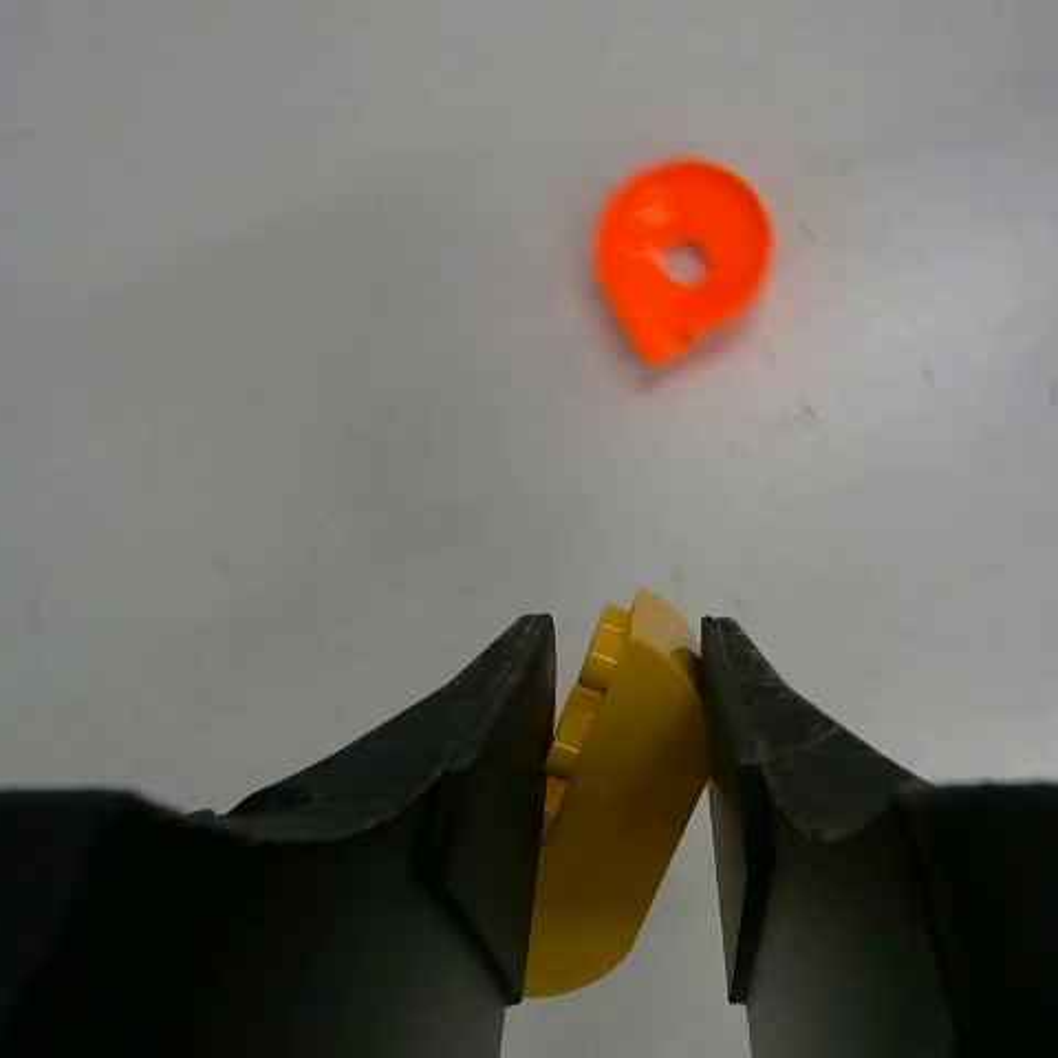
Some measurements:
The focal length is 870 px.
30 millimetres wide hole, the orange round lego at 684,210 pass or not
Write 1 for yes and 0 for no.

0

